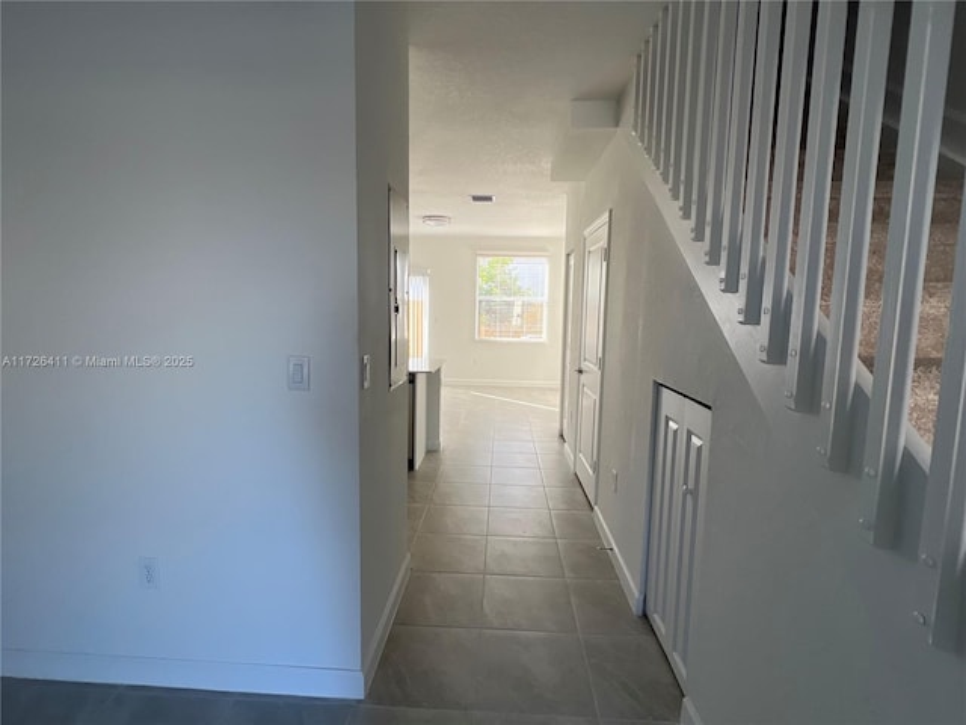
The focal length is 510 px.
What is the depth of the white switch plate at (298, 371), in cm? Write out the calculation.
Endpoints: (299, 355), (298, 390)
Real size: about 11.7 cm
Size in the image = sqrt((299 - 298)^2 + (390 - 355)^2) = 35 px
Depth = focal length * real size / size in the image = 510 * 11.7 / 35 = 170.5 cm
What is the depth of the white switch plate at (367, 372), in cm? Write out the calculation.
Endpoints: (366, 354), (366, 389)
Real size: about 12.3 cm
Size in the image = 389 - 354 = 35 px
Depth = focal length * real size / size in the image = 510 * 12.3 / 35 = 179.2 cm
